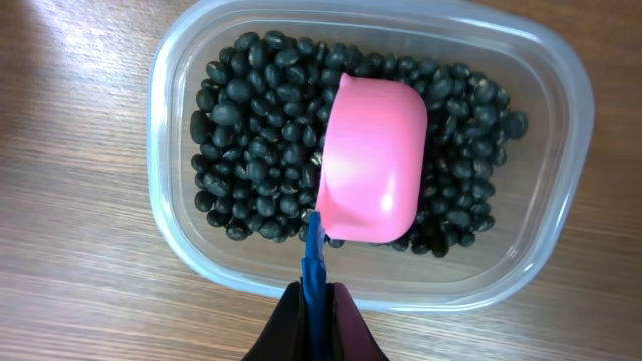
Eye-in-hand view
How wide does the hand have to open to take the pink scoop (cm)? About 4.1 cm.
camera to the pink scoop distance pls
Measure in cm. It's 12.7 cm away.
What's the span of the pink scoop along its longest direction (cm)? Roughly 6.7 cm.
